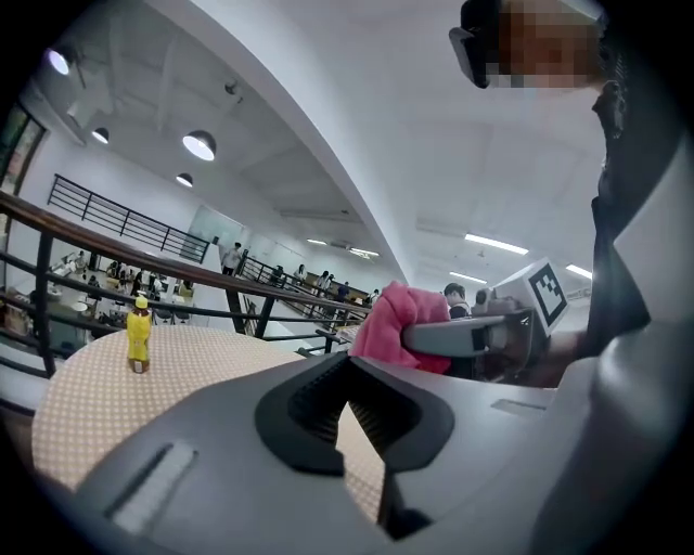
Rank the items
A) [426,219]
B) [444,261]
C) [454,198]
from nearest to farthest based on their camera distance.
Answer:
[454,198], [426,219], [444,261]

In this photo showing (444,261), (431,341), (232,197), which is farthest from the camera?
(444,261)

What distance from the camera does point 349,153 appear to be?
1437mm

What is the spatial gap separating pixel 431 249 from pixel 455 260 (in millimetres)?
1230

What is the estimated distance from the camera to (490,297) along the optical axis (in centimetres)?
17.4

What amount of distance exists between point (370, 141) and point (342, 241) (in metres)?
5.760

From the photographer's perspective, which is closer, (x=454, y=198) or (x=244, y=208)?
(x=454, y=198)

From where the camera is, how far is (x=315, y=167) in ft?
12.775

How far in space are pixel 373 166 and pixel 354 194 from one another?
599 millimetres

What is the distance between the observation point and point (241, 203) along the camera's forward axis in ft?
19.253

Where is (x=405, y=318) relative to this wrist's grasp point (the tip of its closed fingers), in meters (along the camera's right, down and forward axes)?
(0.058, -0.004, 0.063)

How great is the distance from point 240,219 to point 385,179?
21.266ft

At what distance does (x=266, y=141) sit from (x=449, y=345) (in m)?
5.147

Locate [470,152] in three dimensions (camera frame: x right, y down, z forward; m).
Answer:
(2.156, -2.120, 2.021)

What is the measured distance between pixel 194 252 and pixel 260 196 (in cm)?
371.5

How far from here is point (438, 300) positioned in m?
0.179

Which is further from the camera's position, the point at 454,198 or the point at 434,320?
the point at 454,198

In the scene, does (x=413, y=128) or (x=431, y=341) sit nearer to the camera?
(x=431, y=341)

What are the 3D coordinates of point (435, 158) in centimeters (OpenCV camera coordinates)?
(170.9, -220.5, 249.8)

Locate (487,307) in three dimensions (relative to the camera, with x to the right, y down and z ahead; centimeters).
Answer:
(18.6, 4.3, 17.2)

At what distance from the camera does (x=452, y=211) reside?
365.0 cm

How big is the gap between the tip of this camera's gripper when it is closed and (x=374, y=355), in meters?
0.070

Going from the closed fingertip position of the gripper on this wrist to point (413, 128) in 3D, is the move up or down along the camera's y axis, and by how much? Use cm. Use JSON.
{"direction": "up", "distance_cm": 251.2}

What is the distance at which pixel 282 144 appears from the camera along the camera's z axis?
10.852ft

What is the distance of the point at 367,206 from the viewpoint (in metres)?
2.010

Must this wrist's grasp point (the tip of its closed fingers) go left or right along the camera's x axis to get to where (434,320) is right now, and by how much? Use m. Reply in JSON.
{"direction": "right", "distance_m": 0.096}

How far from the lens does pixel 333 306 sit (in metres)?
1.924
